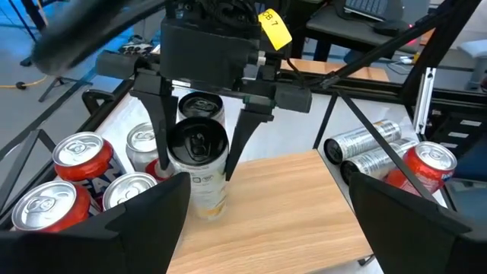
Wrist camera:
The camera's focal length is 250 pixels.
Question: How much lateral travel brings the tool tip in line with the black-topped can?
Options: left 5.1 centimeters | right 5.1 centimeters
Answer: left 5.1 centimeters

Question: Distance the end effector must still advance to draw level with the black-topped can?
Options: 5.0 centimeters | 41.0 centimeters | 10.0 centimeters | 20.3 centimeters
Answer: 10.0 centimeters

